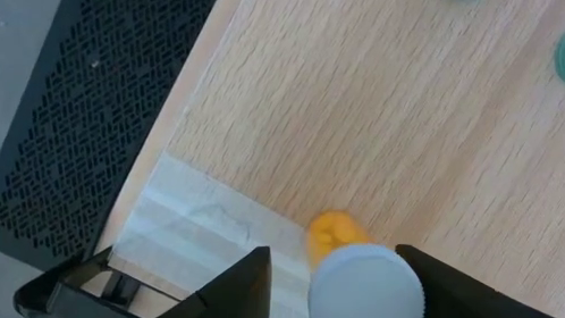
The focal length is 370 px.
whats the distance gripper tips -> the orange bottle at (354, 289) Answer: 0.032 m
